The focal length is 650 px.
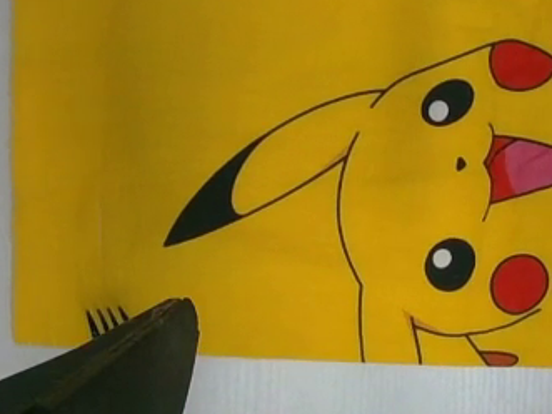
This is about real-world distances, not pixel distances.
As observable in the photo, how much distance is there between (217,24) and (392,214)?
0.129 metres

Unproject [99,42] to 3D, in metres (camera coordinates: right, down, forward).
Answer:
(-0.082, -0.078, 0.327)

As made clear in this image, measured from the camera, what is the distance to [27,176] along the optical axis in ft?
1.102

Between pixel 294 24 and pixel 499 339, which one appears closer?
pixel 294 24

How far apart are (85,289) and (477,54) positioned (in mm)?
234

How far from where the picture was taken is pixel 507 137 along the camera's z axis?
0.336 metres

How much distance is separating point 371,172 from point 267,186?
0.177 ft

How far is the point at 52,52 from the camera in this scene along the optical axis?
0.328 meters

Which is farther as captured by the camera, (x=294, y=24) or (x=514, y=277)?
(x=514, y=277)

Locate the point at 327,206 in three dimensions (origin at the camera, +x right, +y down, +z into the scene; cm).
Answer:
(2.8, 0.0, 34.1)

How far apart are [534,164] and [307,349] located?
15.9cm

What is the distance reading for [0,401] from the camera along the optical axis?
0.306 ft

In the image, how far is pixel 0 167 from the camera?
33.6 cm

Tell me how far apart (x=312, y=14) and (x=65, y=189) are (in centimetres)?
14.8

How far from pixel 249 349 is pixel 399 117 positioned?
146 mm

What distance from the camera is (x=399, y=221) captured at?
0.342 m

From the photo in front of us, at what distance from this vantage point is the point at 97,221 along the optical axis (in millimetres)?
340

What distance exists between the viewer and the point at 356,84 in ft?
1.087

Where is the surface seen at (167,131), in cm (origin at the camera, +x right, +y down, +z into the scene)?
(-5.2, -3.7, 33.4)

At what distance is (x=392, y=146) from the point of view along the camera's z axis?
336 mm

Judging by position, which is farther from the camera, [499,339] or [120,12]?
[499,339]
